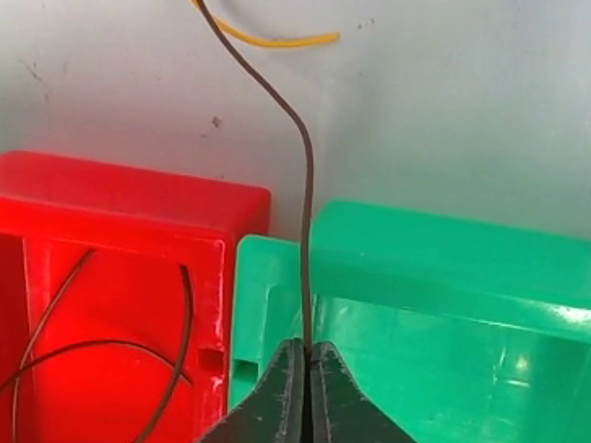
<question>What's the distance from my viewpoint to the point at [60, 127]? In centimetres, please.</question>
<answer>24.1 cm</answer>
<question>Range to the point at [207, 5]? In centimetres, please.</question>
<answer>21.6 cm</answer>
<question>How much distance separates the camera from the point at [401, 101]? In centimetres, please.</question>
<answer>21.1 cm</answer>
